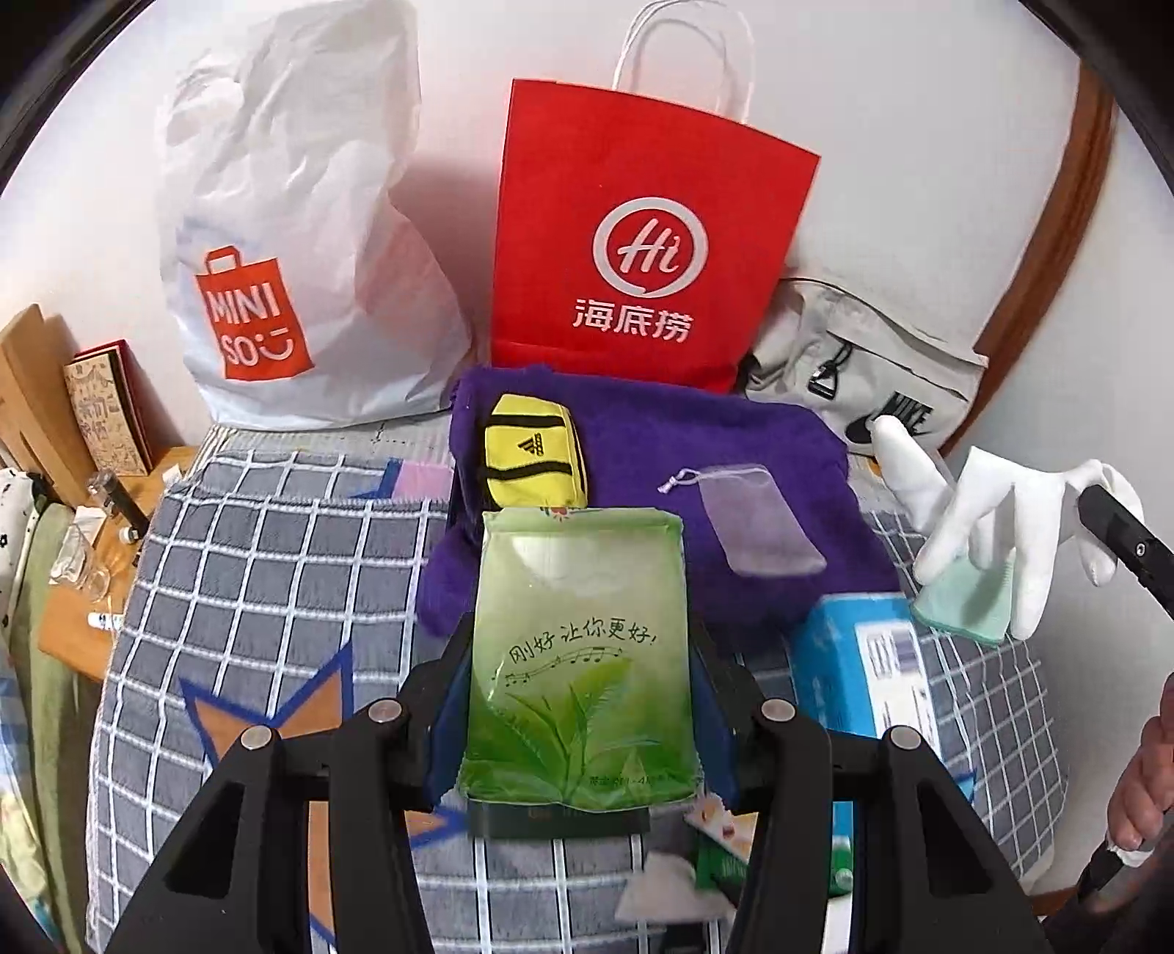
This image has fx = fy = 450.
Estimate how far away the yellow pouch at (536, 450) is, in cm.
31.7
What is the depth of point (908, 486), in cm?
15.6
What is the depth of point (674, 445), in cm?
37.9
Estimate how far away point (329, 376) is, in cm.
26.8
